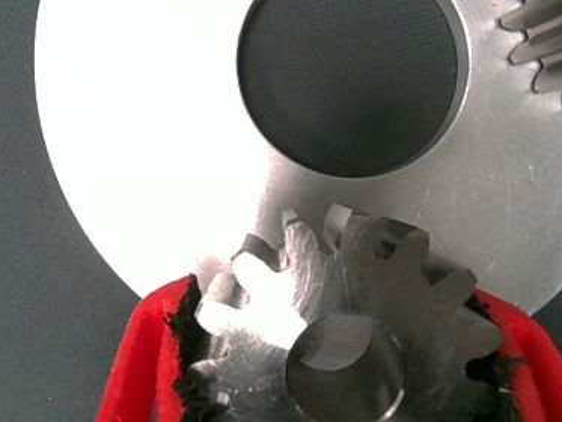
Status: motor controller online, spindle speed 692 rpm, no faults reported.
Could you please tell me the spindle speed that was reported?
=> The reported spindle speed is 692 rpm.
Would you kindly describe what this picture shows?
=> A toothed metal gear sits between red gripper fingers above a large, shiny metal disc with a round hole, with part of another toothed piece at the top right.
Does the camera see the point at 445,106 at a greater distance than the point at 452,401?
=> yes
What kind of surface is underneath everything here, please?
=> A dark grey, textured surface
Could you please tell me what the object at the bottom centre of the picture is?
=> A metal gear
